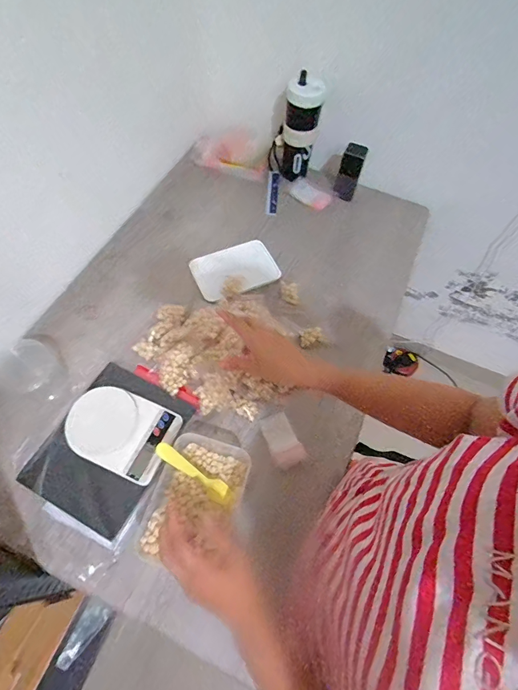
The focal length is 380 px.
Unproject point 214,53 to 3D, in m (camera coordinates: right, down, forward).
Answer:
(-0.099, -0.653, 0.841)

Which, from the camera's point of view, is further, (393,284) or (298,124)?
(393,284)

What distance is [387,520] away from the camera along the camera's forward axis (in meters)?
0.325

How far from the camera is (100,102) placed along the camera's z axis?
33.58 inches

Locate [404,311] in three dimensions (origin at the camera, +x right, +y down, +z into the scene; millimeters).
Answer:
(567, -130, 1462)

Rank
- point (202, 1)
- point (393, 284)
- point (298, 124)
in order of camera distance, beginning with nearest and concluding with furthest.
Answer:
point (202, 1) → point (298, 124) → point (393, 284)

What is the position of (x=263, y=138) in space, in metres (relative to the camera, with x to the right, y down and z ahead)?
(0.013, -0.538, 0.980)

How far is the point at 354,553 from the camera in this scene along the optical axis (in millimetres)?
351

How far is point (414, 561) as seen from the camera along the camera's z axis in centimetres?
26.7

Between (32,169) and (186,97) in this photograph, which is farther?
(186,97)

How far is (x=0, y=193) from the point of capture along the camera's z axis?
73.4cm

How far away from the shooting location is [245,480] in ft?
2.068

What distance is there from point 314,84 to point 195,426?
776 millimetres

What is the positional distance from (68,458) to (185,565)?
0.341m

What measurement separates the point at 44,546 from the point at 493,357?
1.531 meters

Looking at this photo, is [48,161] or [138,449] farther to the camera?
[48,161]

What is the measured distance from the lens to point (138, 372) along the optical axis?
75.4 cm

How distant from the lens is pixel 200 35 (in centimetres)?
82.2

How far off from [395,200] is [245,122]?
454 mm

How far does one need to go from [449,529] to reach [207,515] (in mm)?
437

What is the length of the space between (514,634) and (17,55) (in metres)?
1.094

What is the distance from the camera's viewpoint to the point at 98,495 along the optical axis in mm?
633

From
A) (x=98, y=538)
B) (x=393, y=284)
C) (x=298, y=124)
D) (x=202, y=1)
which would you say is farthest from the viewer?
(x=393, y=284)
